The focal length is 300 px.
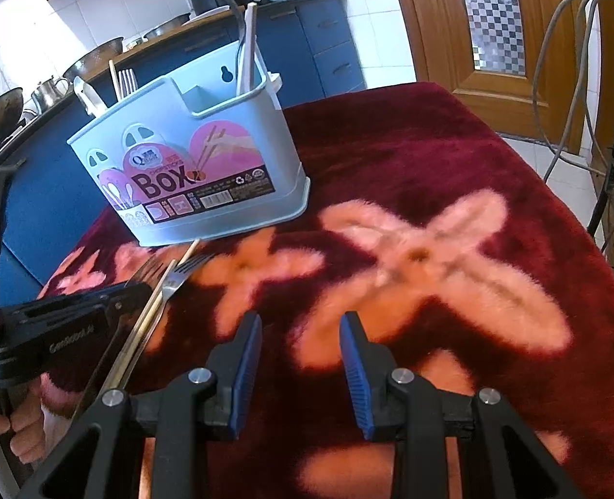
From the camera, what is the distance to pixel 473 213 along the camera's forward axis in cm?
18.3

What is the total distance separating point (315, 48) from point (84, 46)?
97.7cm

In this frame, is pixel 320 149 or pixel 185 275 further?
pixel 320 149

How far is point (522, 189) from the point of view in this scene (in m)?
0.183

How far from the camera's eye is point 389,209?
210 mm

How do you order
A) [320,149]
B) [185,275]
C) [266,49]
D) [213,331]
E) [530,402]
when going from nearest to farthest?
[530,402] < [213,331] < [185,275] < [320,149] < [266,49]

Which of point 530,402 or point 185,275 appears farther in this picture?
point 185,275

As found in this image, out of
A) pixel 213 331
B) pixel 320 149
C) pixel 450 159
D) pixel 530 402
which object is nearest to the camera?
pixel 530 402

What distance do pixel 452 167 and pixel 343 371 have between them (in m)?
0.191

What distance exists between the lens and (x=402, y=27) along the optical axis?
1076mm

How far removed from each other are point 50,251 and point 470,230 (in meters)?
0.797

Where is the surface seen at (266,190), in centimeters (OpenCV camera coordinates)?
(-3.0, -4.5, 22.3)

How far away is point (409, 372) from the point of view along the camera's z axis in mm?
79

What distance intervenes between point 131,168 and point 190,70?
0.098m

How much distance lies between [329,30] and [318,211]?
1291mm

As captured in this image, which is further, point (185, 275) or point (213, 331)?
point (185, 275)

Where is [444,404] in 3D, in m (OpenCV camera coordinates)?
(0.039, 0.044, 0.070)

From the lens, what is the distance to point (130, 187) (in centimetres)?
22.2

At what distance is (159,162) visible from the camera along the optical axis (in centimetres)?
20.1

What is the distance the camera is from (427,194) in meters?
0.211

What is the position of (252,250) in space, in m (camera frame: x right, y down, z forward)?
(-0.040, 0.001, 0.216)

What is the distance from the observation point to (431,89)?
1.192 ft

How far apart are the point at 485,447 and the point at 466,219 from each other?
16.1 centimetres
